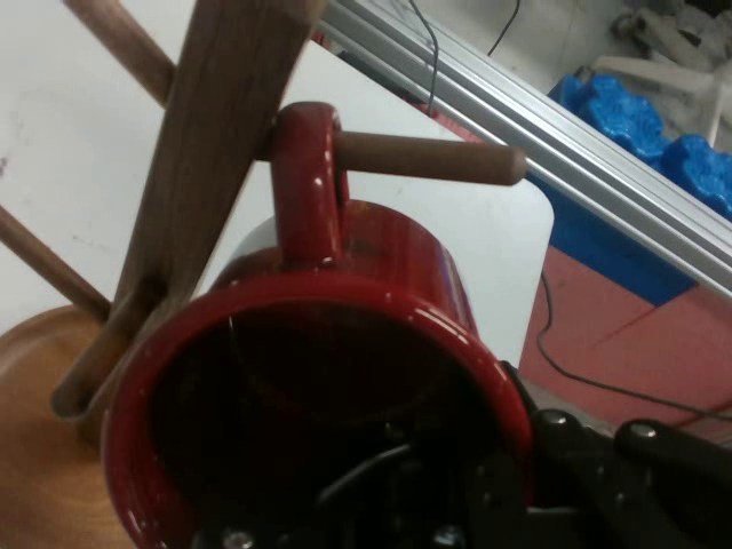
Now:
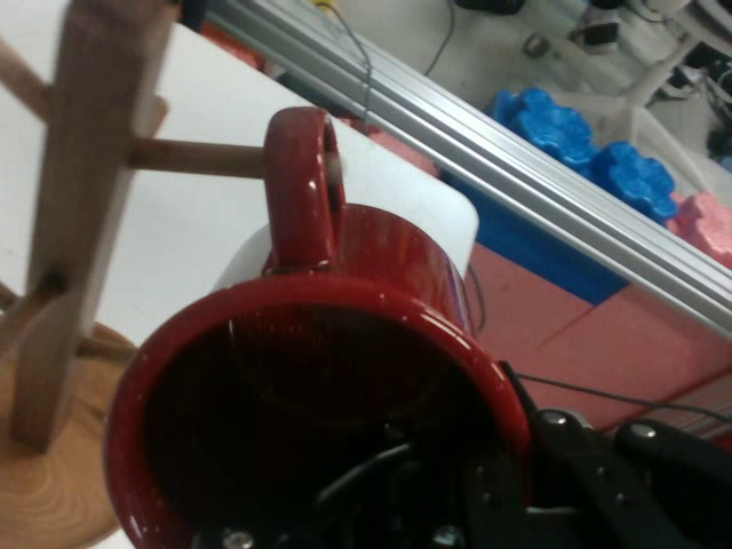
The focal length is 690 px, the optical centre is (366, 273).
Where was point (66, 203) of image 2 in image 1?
[181, 199]
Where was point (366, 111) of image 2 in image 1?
[431, 96]
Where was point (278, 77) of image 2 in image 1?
[339, 55]
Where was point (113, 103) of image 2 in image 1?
[258, 82]
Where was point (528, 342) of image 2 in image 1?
[582, 341]
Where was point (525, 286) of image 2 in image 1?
[583, 283]
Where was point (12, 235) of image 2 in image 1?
[76, 219]
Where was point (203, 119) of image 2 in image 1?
hidden
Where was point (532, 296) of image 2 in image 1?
[590, 294]
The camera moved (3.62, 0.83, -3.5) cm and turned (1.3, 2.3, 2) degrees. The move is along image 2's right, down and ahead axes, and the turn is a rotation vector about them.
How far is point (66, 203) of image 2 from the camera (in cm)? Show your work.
Match in image 1: (181, 199)
Lens distortion: small
With the camera's turn undone = (181, 199) rotated by (-1.3, -2.3, -2) degrees = (149, 221)
Shift in x = 149 - 66 = 83 px
Pixels from centre = 149 - 366 = -217 px
Depth = (focal length * move right - pixels from centre * move ahead) / shift = (690 * 3.62 - (-217) * (-3.5)) / 83 = (2497.8 - 759.5) / 83 = 1738.3 / 83 = 20.9 cm
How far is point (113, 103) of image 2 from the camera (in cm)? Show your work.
Match in image 1: (258, 82)
Lens distortion: small
With the camera's turn undone = (258, 82) rotated by (-1.3, -2.3, -2) degrees = (224, 102)
Shift in x = 224 - 113 = 111 px
Pixels from centre = 224 - 366 = -142 px
Depth = (focal length * move right - pixels from centre * move ahead) / shift = (690 * 3.62 - (-142) * (-3.5)) / 111 = (2497.8 - 497) / 111 = 2000.8 / 111 = 18.0 cm
